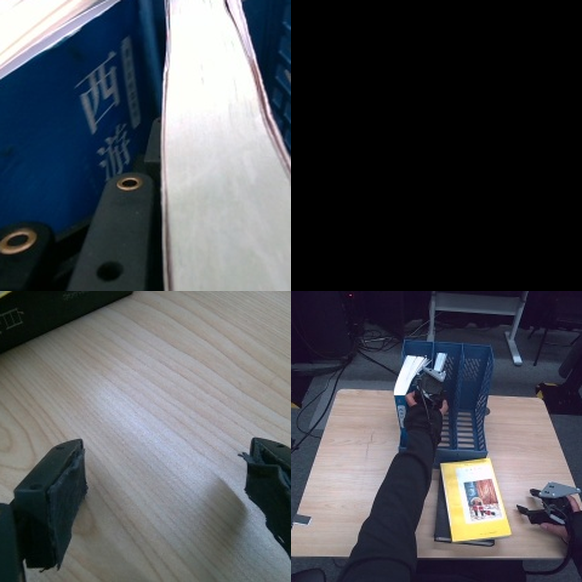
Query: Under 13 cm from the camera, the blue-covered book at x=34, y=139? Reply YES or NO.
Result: YES
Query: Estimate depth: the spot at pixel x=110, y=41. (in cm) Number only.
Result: 10.9
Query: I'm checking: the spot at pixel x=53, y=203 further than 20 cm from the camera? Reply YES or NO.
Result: NO
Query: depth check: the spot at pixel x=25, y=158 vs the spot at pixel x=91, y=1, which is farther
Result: spot at pixel x=91, y=1
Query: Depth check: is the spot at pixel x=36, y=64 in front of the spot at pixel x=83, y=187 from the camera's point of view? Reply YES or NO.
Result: YES
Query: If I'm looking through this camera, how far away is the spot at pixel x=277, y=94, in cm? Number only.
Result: 19.0
